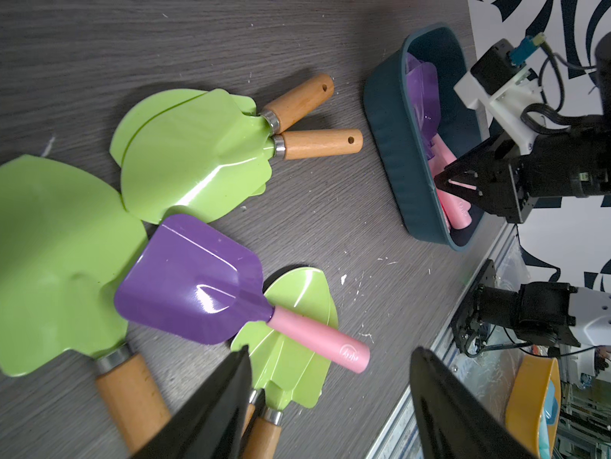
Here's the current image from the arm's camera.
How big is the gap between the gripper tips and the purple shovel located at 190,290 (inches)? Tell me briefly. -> 4.8 inches away.
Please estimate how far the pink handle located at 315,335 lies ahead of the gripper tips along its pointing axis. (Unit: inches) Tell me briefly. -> 3.5 inches ahead.
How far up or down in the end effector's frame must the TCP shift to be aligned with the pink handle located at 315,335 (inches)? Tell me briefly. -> Shift 3.5 inches down.
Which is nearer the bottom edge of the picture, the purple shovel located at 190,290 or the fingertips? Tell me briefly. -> The fingertips are closer to the bottom edge than the purple shovel located at 190,290.
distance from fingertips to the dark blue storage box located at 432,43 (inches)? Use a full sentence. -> The fingertips are 13.9 inches from the dark blue storage box.
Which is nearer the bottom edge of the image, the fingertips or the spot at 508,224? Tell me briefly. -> The fingertips are closer to the bottom edge than the spot at 508,224.
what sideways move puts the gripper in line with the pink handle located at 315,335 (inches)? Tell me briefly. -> Best guess: 0.3 inches left.
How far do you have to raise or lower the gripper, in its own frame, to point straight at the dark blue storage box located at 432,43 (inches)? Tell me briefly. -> It's 5.0 inches up in the gripper's frame.
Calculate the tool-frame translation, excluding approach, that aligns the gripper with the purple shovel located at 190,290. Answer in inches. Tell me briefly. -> Move 3.6 inches left and 1.2 inches down.
